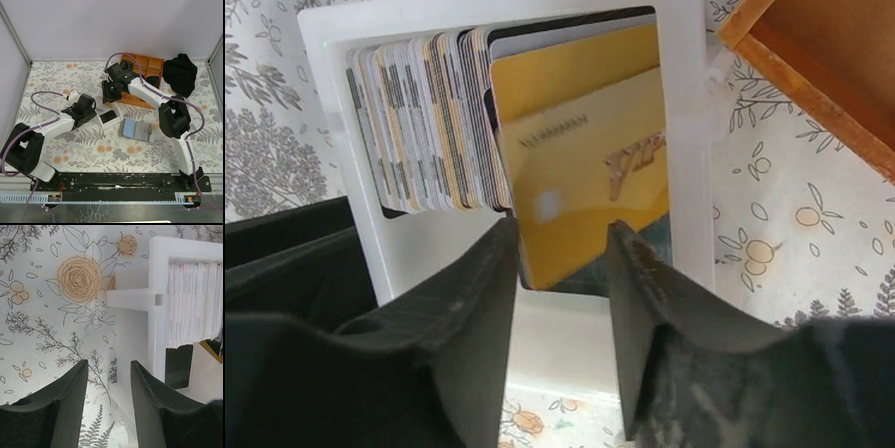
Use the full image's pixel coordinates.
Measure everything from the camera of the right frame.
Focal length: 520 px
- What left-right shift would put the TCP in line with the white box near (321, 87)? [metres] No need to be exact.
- I'd say 0.08 metres left.
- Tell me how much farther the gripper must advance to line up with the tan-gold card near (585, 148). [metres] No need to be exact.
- I'd say 0.02 metres.
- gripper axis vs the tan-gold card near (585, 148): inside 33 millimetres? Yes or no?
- yes
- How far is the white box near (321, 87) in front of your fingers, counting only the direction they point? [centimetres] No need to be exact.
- Something like 4 centimetres.
